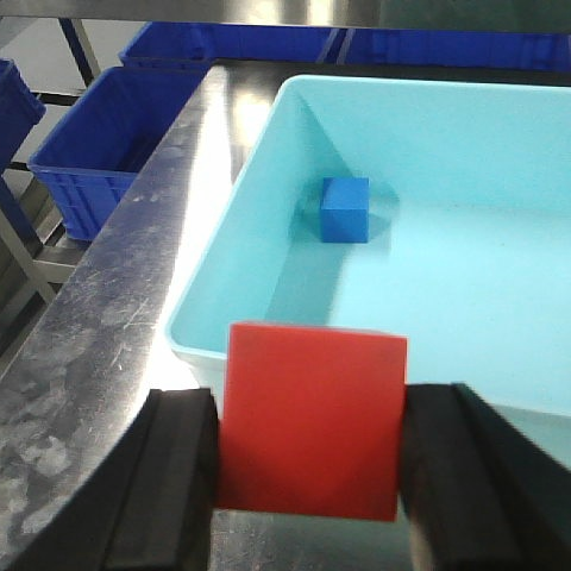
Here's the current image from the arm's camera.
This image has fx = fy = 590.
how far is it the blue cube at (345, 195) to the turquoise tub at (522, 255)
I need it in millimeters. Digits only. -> 132
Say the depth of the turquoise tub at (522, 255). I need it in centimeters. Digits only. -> 41.6
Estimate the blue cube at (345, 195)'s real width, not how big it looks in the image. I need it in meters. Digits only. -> 0.034
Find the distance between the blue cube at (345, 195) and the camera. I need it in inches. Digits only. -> 16.7
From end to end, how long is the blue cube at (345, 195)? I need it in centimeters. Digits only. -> 4.8
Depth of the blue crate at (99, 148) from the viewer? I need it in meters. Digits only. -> 1.107
